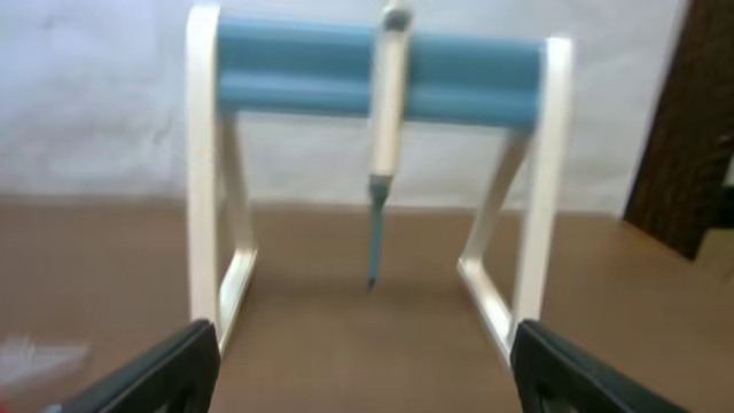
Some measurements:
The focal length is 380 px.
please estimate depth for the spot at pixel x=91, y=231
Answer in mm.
Approx. 507 mm
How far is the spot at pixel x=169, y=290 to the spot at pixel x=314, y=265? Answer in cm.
Approx. 16.5 cm
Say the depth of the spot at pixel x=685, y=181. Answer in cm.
Approx. 67.6 cm
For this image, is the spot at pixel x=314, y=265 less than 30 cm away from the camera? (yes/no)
No
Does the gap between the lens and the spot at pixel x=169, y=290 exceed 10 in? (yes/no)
Yes
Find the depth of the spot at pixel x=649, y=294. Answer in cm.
Approx. 46.9 cm
